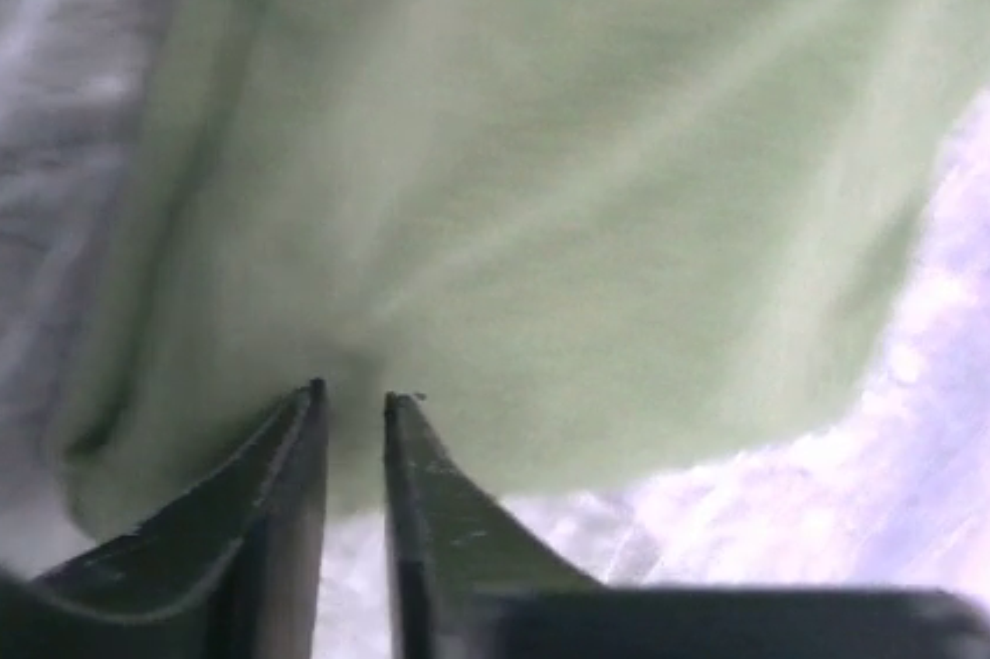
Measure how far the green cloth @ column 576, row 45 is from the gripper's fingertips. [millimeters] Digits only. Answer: 72
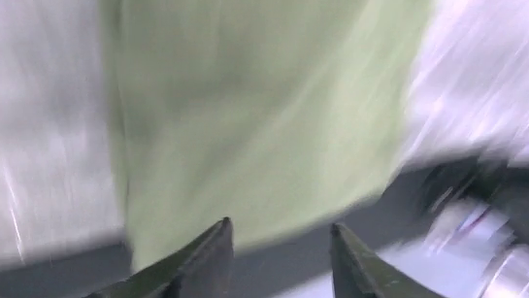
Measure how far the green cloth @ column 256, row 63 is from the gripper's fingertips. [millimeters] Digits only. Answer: 134
